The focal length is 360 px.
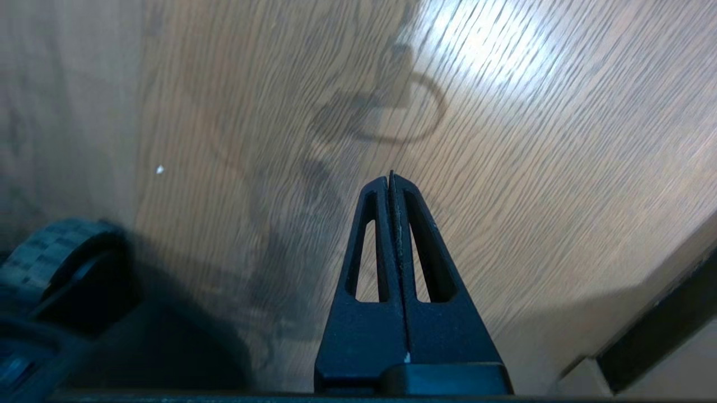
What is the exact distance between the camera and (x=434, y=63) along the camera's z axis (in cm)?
33.7

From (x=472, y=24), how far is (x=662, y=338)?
39.4 cm

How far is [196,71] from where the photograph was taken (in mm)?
367

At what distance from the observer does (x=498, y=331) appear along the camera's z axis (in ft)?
1.52

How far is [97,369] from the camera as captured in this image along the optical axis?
1.012 feet

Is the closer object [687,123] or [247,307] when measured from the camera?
[687,123]

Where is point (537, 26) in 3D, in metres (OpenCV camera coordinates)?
(0.157, -0.150, 0.314)

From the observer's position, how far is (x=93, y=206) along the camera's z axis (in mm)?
459

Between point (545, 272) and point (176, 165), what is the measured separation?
44.8 centimetres

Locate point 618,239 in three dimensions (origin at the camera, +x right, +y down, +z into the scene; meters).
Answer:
(0.287, 0.047, 0.391)

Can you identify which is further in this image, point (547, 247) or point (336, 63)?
point (547, 247)

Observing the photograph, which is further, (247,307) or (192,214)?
(247,307)

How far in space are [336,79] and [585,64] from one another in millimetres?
228

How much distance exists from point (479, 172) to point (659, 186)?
18.1 centimetres

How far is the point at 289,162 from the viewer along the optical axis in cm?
39.8

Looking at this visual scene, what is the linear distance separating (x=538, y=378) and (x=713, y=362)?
0.663ft

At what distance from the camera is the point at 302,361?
1.757ft

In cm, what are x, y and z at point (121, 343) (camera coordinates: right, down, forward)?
(-24.3, 15.1, 36.5)

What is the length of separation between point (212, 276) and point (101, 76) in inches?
10.53

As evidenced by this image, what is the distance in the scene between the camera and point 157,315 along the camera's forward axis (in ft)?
1.44

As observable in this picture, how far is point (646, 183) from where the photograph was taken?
0.36 m
